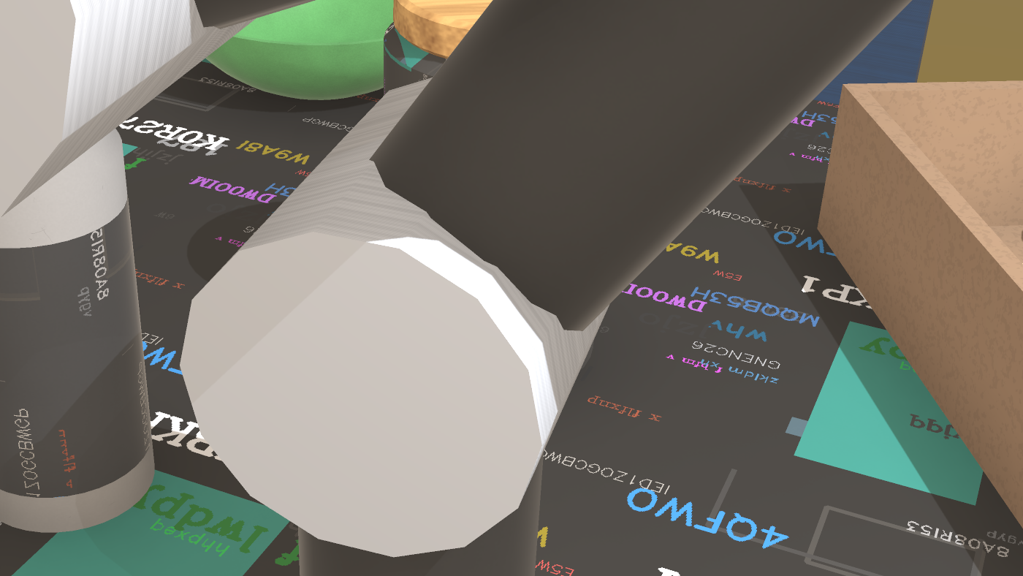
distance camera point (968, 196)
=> 693 mm
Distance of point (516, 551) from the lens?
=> 352 mm
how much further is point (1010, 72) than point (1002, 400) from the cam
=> 2587 mm
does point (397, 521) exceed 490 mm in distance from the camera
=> no
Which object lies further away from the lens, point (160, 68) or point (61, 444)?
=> point (61, 444)
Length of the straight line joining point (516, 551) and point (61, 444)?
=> 190 mm
